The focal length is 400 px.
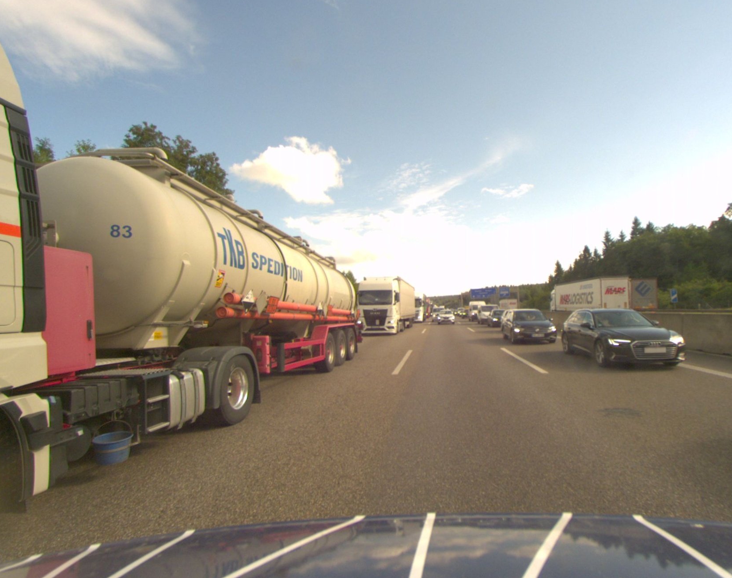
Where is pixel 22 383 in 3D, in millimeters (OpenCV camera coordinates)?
(-2337, 681, 3233)

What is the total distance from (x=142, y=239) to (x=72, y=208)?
735 mm

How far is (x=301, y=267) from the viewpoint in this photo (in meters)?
9.88

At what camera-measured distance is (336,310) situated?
488 inches

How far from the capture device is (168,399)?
186 inches

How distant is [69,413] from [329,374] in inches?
278

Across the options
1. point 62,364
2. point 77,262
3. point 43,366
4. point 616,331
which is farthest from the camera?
point 616,331

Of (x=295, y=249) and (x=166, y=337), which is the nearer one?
(x=166, y=337)

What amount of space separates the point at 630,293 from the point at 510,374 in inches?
1086

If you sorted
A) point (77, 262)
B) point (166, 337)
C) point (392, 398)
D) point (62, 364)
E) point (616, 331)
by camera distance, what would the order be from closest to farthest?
point (62, 364) → point (77, 262) → point (166, 337) → point (392, 398) → point (616, 331)

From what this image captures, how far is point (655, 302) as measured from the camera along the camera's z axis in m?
29.3

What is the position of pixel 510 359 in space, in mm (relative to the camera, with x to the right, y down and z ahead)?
(4714, 2262, 12146)

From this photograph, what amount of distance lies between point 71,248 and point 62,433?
6.66 feet

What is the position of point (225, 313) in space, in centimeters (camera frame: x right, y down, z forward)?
(-188, 36, 606)

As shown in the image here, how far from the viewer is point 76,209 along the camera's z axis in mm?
4977

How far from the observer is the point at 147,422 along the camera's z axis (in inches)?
178

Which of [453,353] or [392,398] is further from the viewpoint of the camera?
[453,353]

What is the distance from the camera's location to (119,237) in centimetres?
493

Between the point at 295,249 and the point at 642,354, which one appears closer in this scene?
the point at 642,354

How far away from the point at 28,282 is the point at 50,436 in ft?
3.96

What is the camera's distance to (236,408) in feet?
20.5

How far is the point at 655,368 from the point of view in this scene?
7955 millimetres

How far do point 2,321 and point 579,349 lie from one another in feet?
37.5
